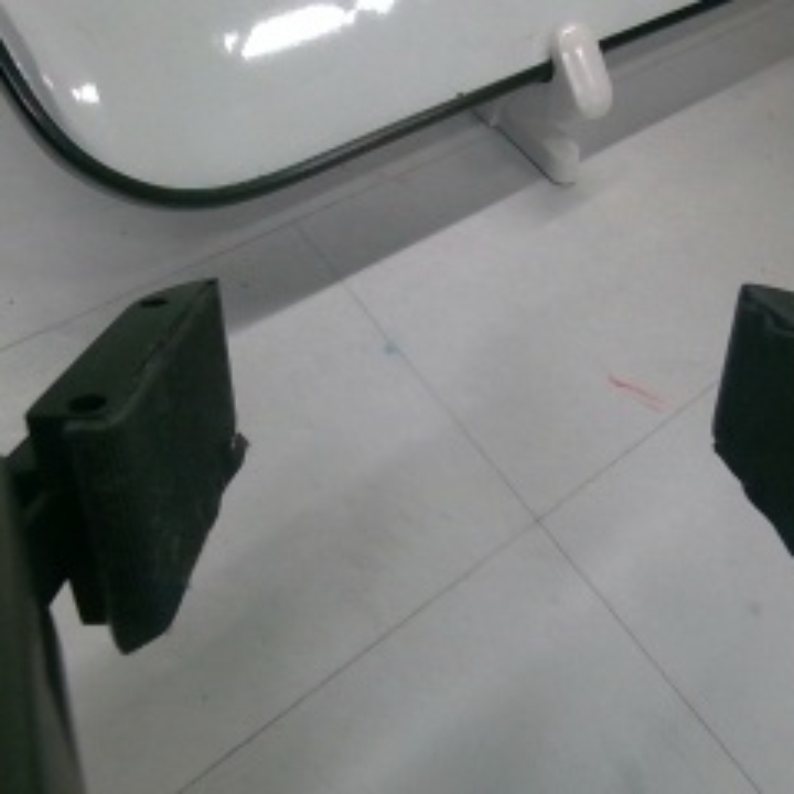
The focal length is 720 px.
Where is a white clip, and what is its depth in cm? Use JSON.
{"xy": [534, 117], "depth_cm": 18.9}
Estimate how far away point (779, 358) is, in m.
0.09
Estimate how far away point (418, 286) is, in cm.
17.3
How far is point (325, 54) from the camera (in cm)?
14.4
